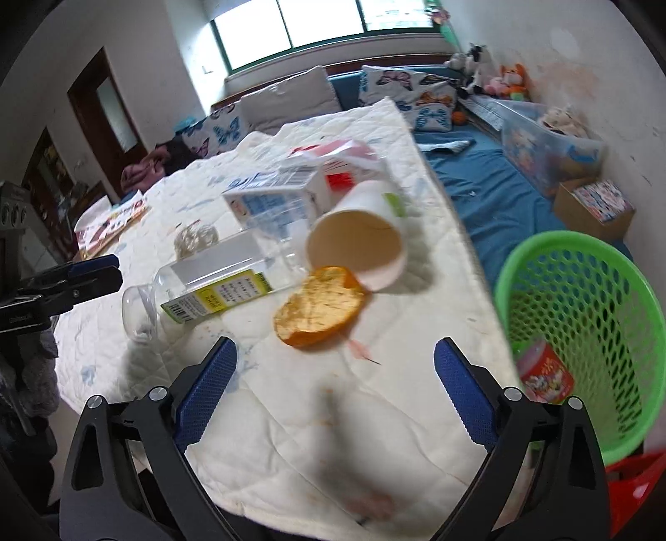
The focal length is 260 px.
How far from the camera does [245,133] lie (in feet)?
4.868

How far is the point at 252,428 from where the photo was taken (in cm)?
14.1

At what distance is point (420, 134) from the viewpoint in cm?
115.3

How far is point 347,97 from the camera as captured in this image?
53.47 inches

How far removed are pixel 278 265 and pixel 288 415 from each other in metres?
0.143

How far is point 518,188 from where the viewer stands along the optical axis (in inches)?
27.41

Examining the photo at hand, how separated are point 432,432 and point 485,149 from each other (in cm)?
120.8

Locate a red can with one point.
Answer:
[545, 373]

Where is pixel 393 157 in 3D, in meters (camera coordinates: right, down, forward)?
(0.086, -0.163, 0.343)

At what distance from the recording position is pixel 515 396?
6.2cm

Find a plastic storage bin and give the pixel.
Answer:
(545,142)

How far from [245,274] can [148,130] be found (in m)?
2.473

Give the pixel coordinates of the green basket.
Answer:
(583, 325)

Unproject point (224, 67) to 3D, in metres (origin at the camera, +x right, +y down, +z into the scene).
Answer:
(-1.087, -1.983, 1.762)

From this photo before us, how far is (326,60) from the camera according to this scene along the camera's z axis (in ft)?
5.512

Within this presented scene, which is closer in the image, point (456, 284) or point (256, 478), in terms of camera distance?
point (256, 478)

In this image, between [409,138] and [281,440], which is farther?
[409,138]

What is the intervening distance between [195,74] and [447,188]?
205.4 cm

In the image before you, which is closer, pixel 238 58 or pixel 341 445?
pixel 341 445

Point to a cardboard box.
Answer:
[595,208]

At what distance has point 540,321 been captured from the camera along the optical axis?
30.8 centimetres
